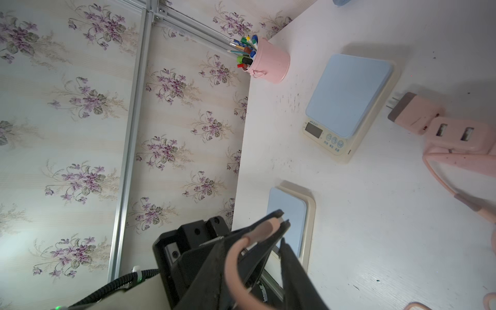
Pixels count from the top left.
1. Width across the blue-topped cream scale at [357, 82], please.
Around 12.8 centimeters, I'd say.
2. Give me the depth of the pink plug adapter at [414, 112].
That's 23.9 centimeters.
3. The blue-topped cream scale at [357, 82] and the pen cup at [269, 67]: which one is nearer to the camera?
The blue-topped cream scale is closest.
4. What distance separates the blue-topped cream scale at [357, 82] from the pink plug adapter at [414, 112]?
roughly 9.9 centimeters
